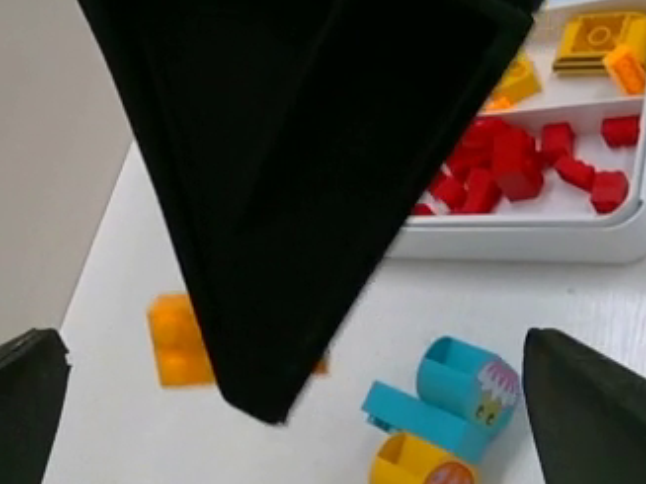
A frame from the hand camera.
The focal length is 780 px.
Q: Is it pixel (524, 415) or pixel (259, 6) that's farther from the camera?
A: pixel (524, 415)
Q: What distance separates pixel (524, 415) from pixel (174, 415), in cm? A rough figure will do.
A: 27
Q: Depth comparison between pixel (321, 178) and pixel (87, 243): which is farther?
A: pixel (87, 243)
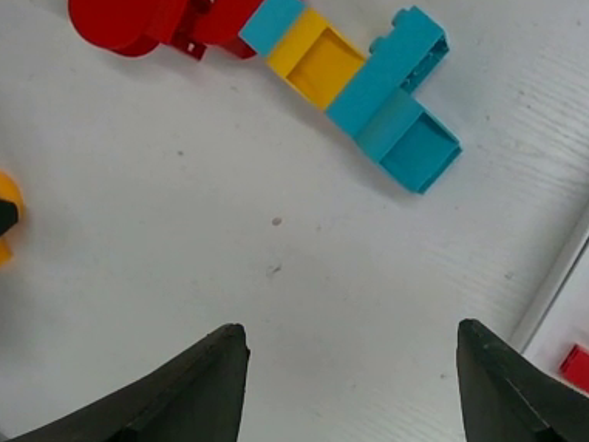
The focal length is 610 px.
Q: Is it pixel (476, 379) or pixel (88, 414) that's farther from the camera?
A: pixel (476, 379)
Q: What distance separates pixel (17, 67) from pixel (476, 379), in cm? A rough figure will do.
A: 37
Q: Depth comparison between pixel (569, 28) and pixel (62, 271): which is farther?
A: pixel (62, 271)
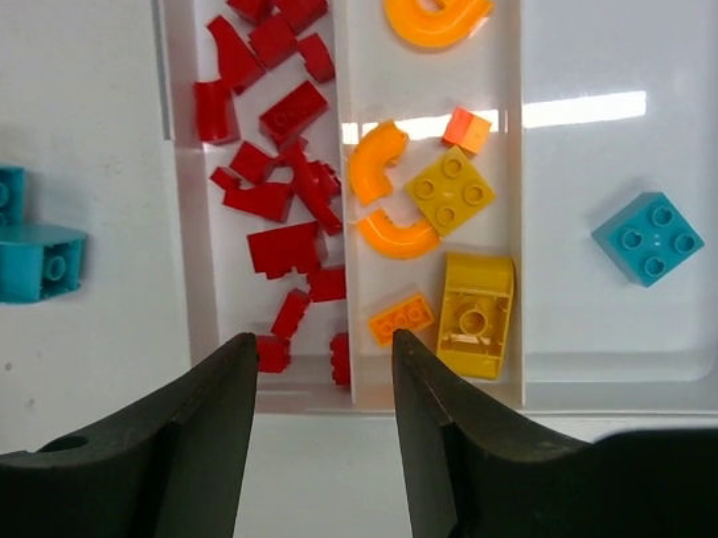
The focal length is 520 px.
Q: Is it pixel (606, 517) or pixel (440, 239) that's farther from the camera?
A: pixel (440, 239)
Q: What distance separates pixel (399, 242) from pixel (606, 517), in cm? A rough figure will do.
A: 23
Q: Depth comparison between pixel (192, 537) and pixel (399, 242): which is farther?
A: pixel (399, 242)
